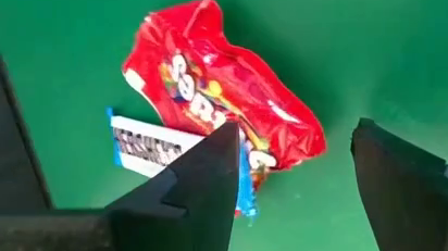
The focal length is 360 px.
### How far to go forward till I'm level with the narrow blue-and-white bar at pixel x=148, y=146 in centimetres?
About 4.7 cm along the axis.

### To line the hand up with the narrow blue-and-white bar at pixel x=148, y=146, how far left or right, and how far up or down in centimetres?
You'd go 6.7 cm left and 3.4 cm down.

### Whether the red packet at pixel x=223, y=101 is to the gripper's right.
no

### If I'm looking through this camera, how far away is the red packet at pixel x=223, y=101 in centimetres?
12.2 cm.

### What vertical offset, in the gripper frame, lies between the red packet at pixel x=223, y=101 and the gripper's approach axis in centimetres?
You need 0.4 cm up.

